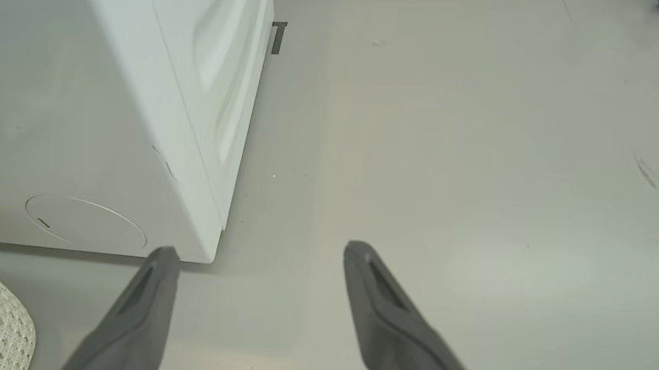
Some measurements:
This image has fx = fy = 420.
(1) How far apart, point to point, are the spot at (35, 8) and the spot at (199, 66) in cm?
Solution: 13.9 centimeters
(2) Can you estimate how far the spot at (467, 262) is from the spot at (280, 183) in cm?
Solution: 21.3 centimeters
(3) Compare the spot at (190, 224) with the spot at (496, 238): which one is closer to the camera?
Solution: the spot at (190, 224)
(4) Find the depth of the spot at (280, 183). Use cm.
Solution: 48.8 centimeters
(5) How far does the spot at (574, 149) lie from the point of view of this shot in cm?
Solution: 53.4 centimeters
